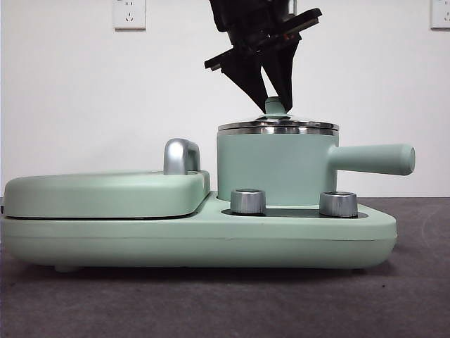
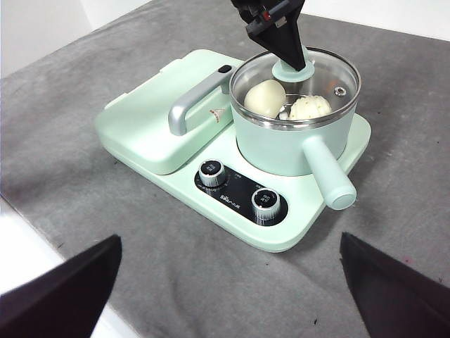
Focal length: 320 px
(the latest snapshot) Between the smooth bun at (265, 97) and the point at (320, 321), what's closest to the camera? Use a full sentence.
Looking at the smooth bun at (265, 97) and the point at (320, 321), what sits nearer the lens is the point at (320, 321).
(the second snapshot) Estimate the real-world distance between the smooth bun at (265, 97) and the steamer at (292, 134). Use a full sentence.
A string stretched from the smooth bun at (265, 97) to the steamer at (292, 134) would measure 8.9cm.
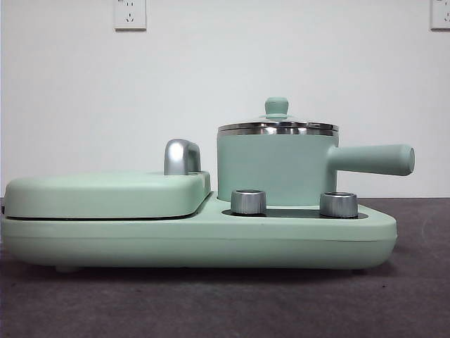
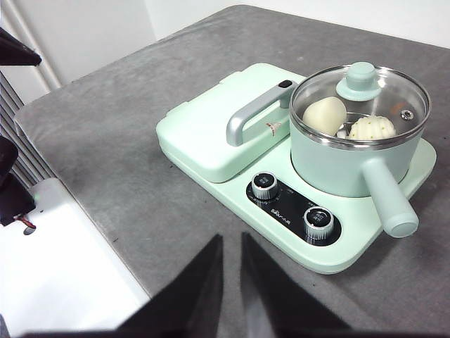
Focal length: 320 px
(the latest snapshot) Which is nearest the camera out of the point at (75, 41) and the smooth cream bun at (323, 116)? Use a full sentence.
Of the smooth cream bun at (323, 116) and the point at (75, 41), the one nearer the lens is the smooth cream bun at (323, 116).
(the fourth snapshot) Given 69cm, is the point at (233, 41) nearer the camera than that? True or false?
false
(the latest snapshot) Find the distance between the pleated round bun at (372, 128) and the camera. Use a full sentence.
Seen from the camera, the pleated round bun at (372, 128) lies at a depth of 37.5cm.
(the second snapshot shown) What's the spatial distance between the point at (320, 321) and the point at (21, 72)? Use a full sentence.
The estimated distance from the point at (21, 72) to the point at (320, 321) is 86.8cm.
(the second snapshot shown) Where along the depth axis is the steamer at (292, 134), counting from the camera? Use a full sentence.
Looking through the camera, the steamer at (292, 134) is about 35.2cm away.
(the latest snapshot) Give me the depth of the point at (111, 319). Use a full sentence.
The camera is separated from the point at (111, 319) by 38.6cm.
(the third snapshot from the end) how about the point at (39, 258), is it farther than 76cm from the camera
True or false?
false
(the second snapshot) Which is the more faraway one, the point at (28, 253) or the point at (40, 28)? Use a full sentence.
Checking the point at (28, 253) against the point at (40, 28), the farther from the camera turns out to be the point at (40, 28).
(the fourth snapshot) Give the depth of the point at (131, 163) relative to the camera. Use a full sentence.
From the lens, the point at (131, 163) is about 58.8cm away.
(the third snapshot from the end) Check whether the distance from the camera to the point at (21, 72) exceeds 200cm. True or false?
false
